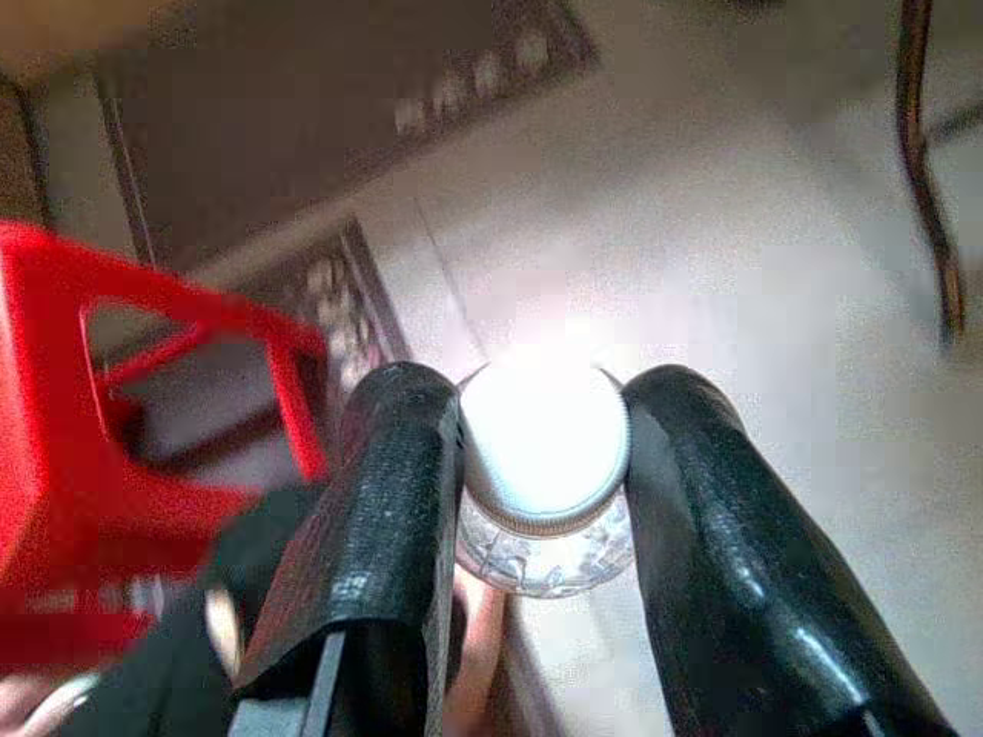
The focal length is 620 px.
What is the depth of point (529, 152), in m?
0.87
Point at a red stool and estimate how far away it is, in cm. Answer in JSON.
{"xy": [89, 521], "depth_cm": 42.2}
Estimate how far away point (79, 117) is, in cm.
103.8
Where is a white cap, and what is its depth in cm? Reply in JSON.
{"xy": [544, 423], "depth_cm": 9.3}
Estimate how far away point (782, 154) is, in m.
0.82
